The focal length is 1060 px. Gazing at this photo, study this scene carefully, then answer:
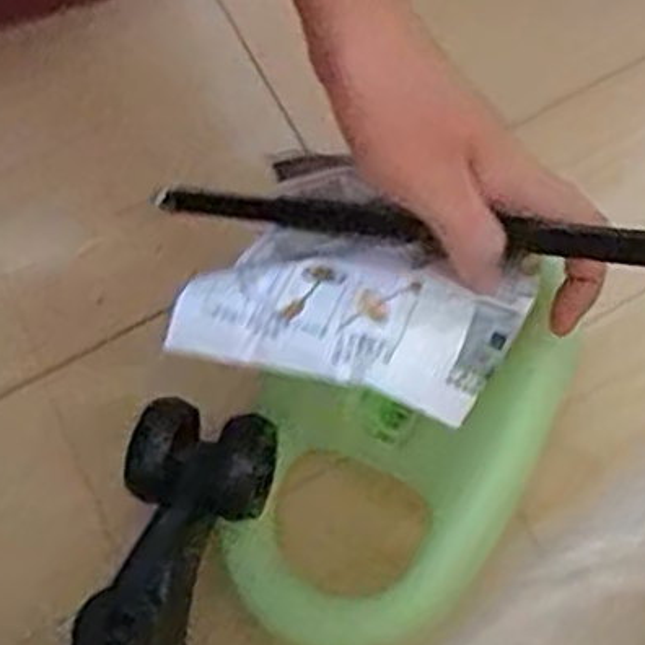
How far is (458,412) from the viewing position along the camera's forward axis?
396 millimetres

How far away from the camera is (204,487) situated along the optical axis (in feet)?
1.592

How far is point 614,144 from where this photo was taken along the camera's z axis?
0.583m

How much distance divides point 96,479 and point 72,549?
0.035 metres

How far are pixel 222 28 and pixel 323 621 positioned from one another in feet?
1.173

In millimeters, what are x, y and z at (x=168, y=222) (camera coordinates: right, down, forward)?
(-84, -56, 597)

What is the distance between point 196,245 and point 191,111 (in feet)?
0.311

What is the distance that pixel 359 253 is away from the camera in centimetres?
42.5

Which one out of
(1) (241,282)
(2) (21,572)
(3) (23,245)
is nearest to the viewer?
(1) (241,282)

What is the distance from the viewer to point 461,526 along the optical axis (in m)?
0.453

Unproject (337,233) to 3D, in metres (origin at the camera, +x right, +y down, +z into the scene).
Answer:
(0.007, -0.038, 0.448)

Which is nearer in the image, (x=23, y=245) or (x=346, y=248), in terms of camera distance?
(x=346, y=248)

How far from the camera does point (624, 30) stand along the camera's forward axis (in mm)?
584

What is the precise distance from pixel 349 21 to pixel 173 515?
0.232 metres

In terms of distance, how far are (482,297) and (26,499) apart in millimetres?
276

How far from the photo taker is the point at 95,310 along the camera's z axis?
23.18 inches

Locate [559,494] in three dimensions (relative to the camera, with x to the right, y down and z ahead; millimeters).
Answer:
(115, 83, 512)

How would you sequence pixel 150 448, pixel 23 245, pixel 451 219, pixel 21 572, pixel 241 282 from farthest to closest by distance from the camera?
pixel 23 245 → pixel 21 572 → pixel 150 448 → pixel 241 282 → pixel 451 219

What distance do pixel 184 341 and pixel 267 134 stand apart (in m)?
0.227

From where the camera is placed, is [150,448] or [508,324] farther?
[150,448]

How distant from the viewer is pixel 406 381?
38.8 centimetres

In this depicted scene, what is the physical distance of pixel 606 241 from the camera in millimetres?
366

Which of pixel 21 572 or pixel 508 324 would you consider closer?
pixel 508 324
